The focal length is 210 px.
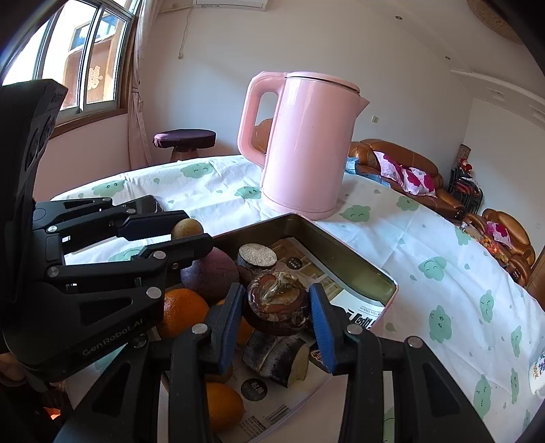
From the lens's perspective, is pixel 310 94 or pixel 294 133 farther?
pixel 294 133

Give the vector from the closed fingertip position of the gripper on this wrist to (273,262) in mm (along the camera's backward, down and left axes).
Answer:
(-58, -12, 2)

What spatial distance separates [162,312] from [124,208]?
8.8 cm

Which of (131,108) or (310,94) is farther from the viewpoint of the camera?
(131,108)

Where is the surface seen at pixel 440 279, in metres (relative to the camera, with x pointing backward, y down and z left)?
(-0.254, 0.072, -0.266)

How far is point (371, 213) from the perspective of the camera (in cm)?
36.1

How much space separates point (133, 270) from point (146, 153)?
233.6 cm

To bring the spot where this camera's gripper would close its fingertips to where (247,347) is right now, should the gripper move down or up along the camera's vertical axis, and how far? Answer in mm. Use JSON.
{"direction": "down", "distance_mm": 36}

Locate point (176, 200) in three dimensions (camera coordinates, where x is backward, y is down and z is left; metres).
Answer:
(-0.314, -0.056, 0.161)

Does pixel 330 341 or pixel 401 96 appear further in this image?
pixel 401 96

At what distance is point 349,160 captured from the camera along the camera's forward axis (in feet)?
4.227

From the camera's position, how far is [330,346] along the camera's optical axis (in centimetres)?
7.1

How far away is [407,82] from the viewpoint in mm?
1974

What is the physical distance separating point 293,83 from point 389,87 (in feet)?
9.755

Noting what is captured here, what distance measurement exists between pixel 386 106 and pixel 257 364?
125.36 inches

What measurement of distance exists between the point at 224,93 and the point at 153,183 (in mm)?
2118

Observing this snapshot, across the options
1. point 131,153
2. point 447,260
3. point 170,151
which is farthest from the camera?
point 170,151

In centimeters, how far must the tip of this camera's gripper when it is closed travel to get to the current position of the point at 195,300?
5.5

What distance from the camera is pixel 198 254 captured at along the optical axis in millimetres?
132

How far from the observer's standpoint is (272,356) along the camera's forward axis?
0.370 ft

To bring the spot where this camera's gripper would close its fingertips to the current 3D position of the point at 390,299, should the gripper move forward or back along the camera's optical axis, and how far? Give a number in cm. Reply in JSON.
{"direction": "forward", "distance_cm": 2.4}

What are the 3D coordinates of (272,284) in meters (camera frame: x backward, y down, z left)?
(-0.112, 0.027, 0.001)

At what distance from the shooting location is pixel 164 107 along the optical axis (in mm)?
1760

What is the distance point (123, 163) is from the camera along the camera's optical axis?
5.294 ft

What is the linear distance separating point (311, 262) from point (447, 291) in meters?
0.230

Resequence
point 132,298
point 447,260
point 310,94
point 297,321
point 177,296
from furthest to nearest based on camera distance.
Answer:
point 447,260 → point 310,94 → point 177,296 → point 297,321 → point 132,298

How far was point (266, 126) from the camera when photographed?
1483 millimetres
